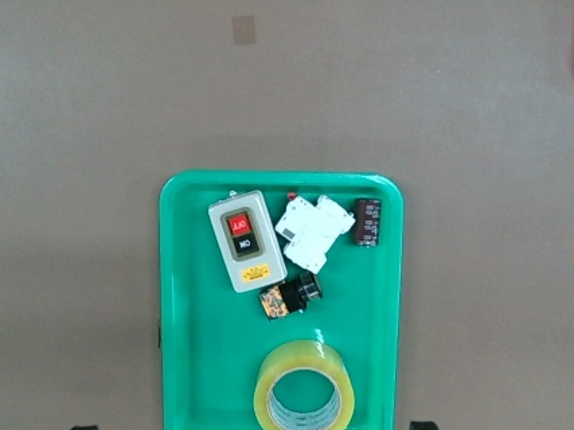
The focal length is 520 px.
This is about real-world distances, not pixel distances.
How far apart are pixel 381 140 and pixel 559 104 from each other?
199mm

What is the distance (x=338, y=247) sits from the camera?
586 mm

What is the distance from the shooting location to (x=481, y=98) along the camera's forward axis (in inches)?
22.40

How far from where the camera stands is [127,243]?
0.591 meters

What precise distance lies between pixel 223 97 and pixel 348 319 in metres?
0.286

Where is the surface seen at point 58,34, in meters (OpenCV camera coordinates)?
(-0.244, -0.193, 0.564)

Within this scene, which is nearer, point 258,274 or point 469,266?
point 258,274

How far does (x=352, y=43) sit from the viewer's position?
1.848 feet

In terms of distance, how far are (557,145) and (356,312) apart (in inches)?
11.40

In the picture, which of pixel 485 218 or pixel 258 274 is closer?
pixel 258 274

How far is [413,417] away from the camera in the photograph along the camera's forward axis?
2.018 feet

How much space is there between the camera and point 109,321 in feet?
1.976

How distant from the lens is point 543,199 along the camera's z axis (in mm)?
581

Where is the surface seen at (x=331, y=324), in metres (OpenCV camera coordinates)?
(0.051, 0.128, 0.601)

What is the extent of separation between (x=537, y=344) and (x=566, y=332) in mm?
37

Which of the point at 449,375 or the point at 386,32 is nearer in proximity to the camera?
the point at 386,32

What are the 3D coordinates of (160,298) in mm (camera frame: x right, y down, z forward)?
(-146, 97, 599)

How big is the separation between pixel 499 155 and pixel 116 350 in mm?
491

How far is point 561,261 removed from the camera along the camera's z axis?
58.9 centimetres

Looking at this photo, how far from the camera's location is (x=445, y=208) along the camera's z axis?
1.914 feet

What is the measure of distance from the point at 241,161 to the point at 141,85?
0.135m
